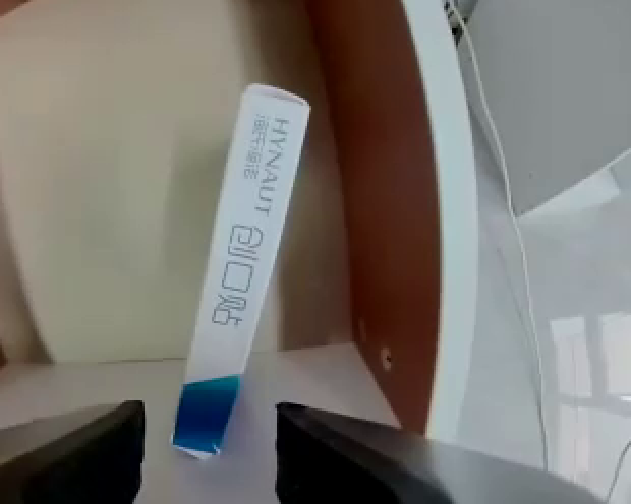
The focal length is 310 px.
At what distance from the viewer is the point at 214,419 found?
105 mm

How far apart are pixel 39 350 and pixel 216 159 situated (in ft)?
0.65

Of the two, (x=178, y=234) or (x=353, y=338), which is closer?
(x=178, y=234)

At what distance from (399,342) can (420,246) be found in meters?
0.05

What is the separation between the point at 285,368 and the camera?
0.605 feet

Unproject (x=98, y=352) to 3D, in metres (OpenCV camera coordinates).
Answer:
(-0.150, 0.076, 0.176)

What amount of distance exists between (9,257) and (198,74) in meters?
0.19

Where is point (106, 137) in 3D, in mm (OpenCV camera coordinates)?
(-125, -74, 152)

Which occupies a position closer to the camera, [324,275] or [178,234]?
[178,234]

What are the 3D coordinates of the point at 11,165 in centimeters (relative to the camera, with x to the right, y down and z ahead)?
(-20.1, -6.1, 13.6)

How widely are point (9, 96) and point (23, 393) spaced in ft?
0.70

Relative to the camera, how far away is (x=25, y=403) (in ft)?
0.41

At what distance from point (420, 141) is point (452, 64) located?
0.03 meters

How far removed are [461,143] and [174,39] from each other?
17.1cm

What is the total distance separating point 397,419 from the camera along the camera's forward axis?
15.1 centimetres

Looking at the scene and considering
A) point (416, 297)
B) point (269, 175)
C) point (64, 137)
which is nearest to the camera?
point (269, 175)

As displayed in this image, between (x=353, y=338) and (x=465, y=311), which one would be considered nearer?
(x=465, y=311)

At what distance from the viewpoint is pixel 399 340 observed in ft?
0.44

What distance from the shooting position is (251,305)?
98 mm

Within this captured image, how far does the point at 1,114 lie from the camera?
0.13 metres

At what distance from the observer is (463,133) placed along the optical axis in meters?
0.09

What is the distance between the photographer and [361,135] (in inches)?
5.71

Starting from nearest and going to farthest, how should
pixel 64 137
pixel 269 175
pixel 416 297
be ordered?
pixel 269 175 → pixel 416 297 → pixel 64 137
